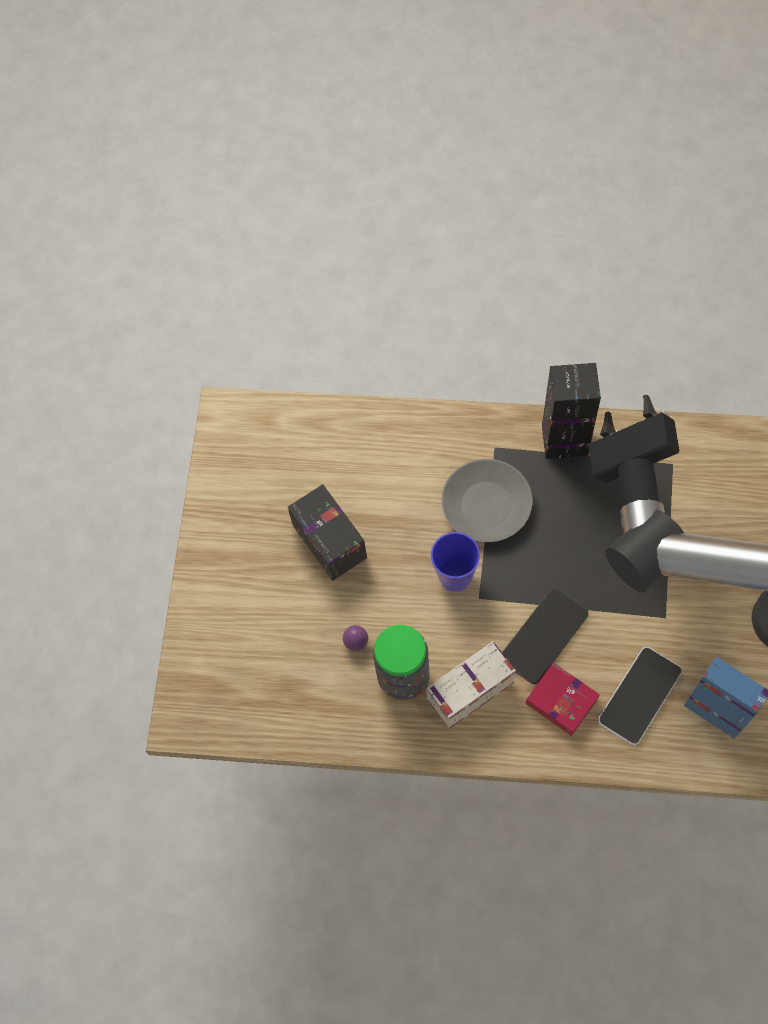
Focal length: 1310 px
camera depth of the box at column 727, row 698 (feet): 6
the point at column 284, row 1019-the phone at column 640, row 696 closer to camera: phone at column 640, row 696
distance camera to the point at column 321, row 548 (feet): 7
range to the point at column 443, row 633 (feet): 7
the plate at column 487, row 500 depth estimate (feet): 7
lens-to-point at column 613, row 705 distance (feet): 7
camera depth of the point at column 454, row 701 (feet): 7
